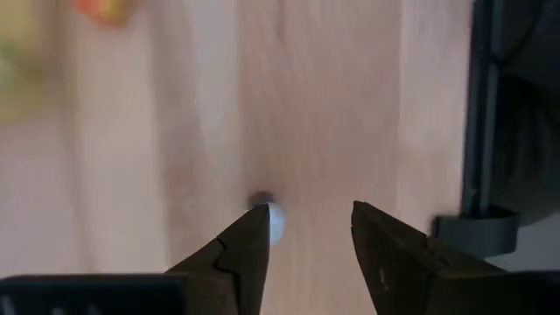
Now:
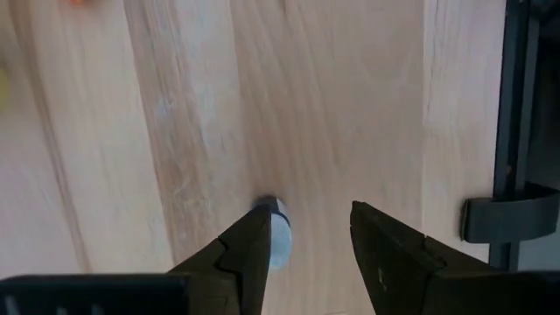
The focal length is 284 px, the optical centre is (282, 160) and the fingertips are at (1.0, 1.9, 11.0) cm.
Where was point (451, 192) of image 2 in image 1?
[423, 207]
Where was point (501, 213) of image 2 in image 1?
[467, 230]
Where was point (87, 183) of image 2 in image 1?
[97, 182]
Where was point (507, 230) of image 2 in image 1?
[472, 246]
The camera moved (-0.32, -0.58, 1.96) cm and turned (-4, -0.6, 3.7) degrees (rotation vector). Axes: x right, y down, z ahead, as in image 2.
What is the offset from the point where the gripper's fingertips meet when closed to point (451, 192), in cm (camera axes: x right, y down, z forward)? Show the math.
Match in image 1: (423, 207)
Lens distortion: small
Corrected for the turn = (423, 207) rotated by (4, 0.6, -3.7) degrees = (428, 178)
Parallax in x = 428 - 451 = -23 px
Pixels from centre = 428 - 282 = 146 px
Depth = (focal length * move right - pixels from centre * move ahead) / parallax = (284 * (-0.32) - 146 * 1.96) / (-23) = (-90.88 - 286.16) / (-23) = -377.04 / (-23) = 16.4 cm
Right of the camera ≈ 9.9 cm
Down from the camera ≈ 1.9 cm
From the fingertips = (right, down, depth) - fingertips = (9.9, 1.9, 16.4) - (1.0, 1.9, 11.0) = (8.9, 0.0, 5.4) cm
Is that point where the fingertips would close? no
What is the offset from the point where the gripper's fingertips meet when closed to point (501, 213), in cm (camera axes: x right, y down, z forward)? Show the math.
Match in image 1: (467, 230)
Lens distortion: small
Corrected for the turn = (467, 230) rotated by (4, 0.6, -3.7) degrees = (472, 198)
Parallax in x = 472 - 501 = -29 px
Pixels from centre = 472 - 282 = 190 px
Depth = (focal length * move right - pixels from centre * move ahead) / parallax = (284 * (-0.32) - 190 * 1.96) / (-29) = (-90.88 - 372.4) / (-29) = -463.28 / (-29) = 16.0 cm
Right of the camera ≈ 12.5 cm
Down from the camera ≈ 3.0 cm
From the fingertips = (right, down, depth) - fingertips = (12.5, 3.0, 16.0) - (1.0, 1.9, 11.0) = (11.5, 1.1, 5.0) cm
Is that point where the fingertips would close? no
